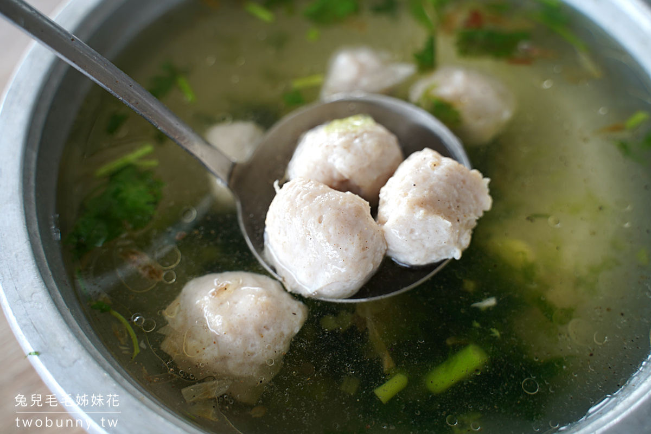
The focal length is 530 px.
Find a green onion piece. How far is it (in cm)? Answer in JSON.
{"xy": [455, 369], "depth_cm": 17.5}
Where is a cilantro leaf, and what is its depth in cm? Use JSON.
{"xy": [116, 209], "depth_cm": 19.7}
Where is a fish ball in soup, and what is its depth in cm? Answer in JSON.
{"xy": [232, 330], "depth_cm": 16.8}
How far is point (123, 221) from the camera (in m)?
0.196
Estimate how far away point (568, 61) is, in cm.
23.3
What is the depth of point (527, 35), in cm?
24.0
